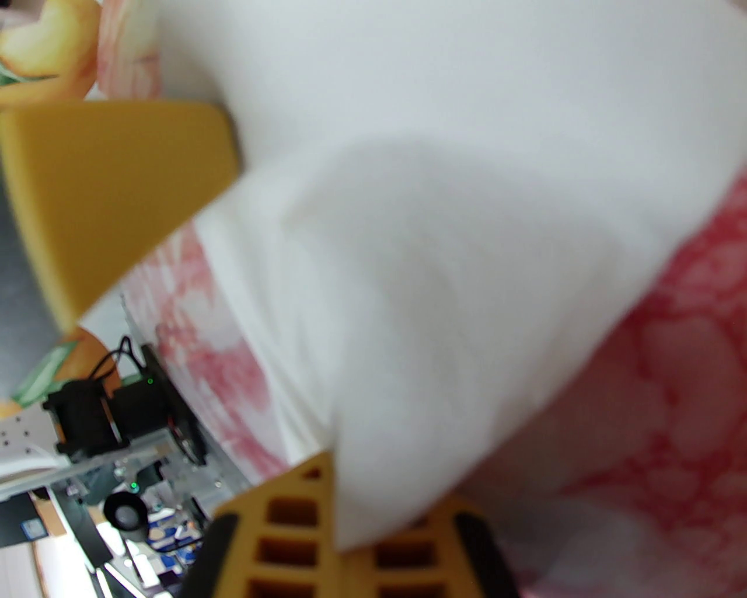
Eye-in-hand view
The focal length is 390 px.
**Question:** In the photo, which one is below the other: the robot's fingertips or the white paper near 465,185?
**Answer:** The robot's fingertips.

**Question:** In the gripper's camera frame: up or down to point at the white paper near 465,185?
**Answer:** Up.

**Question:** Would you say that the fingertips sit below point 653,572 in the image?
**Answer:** No.

